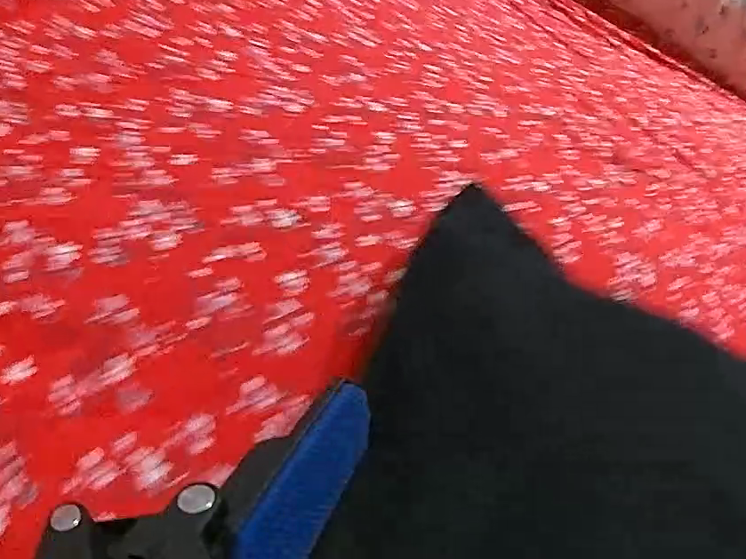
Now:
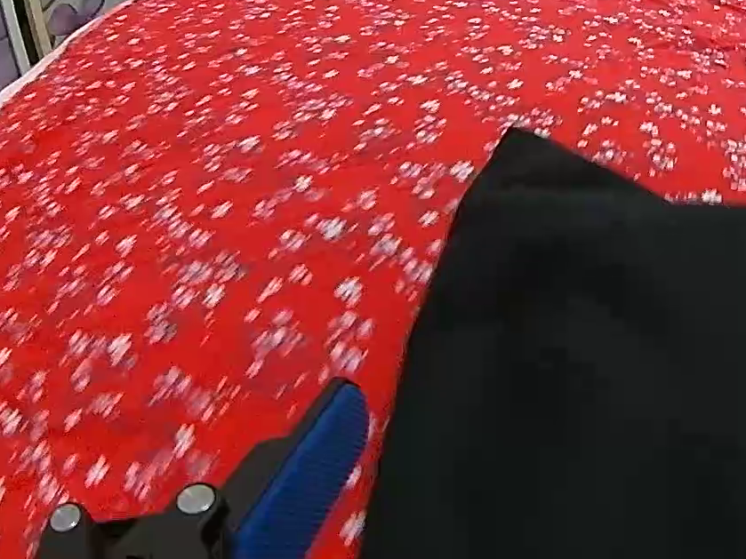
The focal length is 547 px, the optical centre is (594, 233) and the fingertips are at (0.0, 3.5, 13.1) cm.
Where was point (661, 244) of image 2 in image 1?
[581, 323]
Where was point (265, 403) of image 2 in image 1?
[201, 357]
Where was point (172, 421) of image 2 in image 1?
[110, 347]
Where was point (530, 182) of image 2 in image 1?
[488, 235]
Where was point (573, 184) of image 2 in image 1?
[519, 249]
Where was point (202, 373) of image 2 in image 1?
[148, 310]
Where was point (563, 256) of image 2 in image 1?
[501, 312]
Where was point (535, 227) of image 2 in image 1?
[487, 281]
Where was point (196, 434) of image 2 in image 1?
[135, 366]
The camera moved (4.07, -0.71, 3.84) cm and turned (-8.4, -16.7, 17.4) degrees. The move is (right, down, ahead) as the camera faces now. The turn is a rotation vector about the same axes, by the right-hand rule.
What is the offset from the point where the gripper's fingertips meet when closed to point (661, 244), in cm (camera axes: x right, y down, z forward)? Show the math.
Same point in image 1: (581, 323)
Lens distortion: small
Without the rotation = (581, 323) rotated by (8.4, 16.7, -17.4) degrees = (757, 220)
Parallax in x = 757 − 661 = 96 px
Pixels from centre = 757 − 594 = 163 px
Depth = (focal length × move right − pixels from centre × move ahead) ÷ parallax = (547 × 4.07 − 163 × 3.84) ÷ 96 = (2226.29 − 625.92) ÷ 96 = 1600.37 ÷ 96 = 16.7 cm
Right of the camera = (x − centre x) × depth ÷ focal length = (661 − 594) × 16.7 ÷ 547 = 2.0 cm
Down from the camera = (y − centre y) × depth ÷ focal length = (244 − 233) × 16.7 ÷ 547 = 0.3 cm
From the fingertips = (right, down, depth) − fingertips = (2.0, 0.3, 16.7) − (0.0, 3.5, 13.1) = (2.0, -3.2, 3.6) cm
Between the fingers? no
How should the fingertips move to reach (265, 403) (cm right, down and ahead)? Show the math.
Same point in image 1: (201, 357)
Lens distortion: large, but it mostly cancels out here
Without the rotation = (201, 357) rotated by (8.4, 16.7, -17.4) degrees = (445, 336)
Parallax in x = 445 − 265 = 180 px
Pixels from centre = 445 − 594 = -149 px
Depth = (focal length × move right − pixels from centre × move ahead) ÷ parallax = (547 × 4.07 − (-149) × 3.84) ÷ 180 = (2226.29 − (-572.16)) ÷ 180 = 2798.45 ÷ 180 = 15.5 cm
Right of the camera ≈ -11.2 cm
Down from the camera ≈ 5.8 cm
From the fingertips = (right, down, depth) − fingertips = (-11.2, 5.8, 15.5) − (0.0, 3.5, 13.1) = (-11.2, 2.3, 2.4) cm
Between the fingers? no
